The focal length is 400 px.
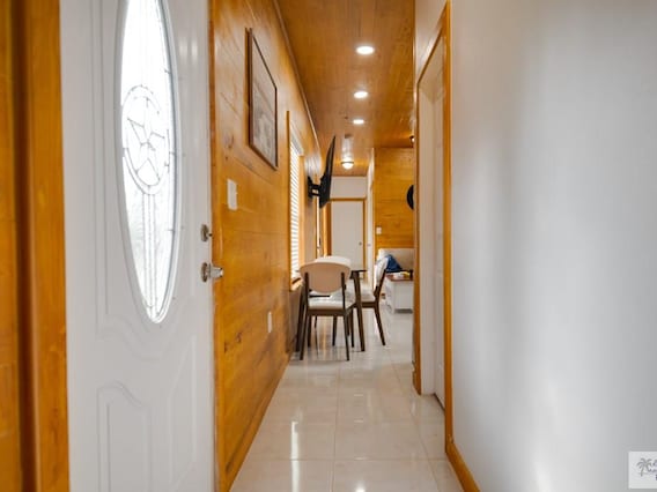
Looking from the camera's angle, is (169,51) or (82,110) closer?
(82,110)

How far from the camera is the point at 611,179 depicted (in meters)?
0.73

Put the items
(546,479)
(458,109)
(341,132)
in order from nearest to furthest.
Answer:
(546,479)
(458,109)
(341,132)

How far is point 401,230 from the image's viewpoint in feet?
23.7

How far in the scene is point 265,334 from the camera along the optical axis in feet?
8.43

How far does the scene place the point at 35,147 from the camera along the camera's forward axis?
636mm

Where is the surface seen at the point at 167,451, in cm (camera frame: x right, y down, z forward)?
(-46, 59, 115)

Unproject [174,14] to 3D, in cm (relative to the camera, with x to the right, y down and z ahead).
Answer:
(-48, -73, 126)

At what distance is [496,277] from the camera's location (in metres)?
1.34

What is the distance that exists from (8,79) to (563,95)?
1.06 meters

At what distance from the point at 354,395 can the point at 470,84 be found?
211cm

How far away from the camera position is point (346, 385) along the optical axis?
9.75ft

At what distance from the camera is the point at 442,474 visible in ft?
5.91

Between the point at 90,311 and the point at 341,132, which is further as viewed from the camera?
the point at 341,132

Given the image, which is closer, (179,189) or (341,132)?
(179,189)

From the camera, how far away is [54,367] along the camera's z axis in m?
0.68

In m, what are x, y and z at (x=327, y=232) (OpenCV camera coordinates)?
(0.00, -0.34, 10.13)

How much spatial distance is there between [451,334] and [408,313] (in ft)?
13.1

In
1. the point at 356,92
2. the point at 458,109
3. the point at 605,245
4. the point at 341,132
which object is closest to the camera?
the point at 605,245

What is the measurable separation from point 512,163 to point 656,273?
2.12 ft

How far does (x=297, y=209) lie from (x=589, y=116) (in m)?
3.97

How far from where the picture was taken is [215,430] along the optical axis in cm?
156

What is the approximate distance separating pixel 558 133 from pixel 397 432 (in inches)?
72.9
